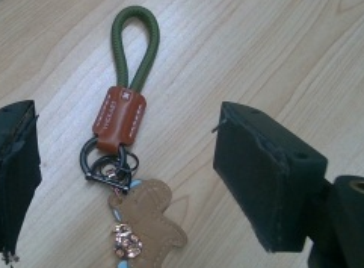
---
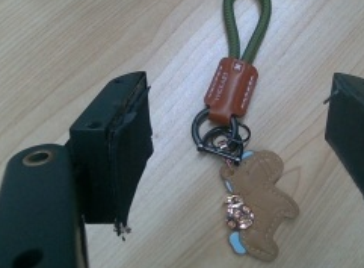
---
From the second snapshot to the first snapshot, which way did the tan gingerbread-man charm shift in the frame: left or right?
Left.

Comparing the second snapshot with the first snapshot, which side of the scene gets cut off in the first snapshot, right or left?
Left.

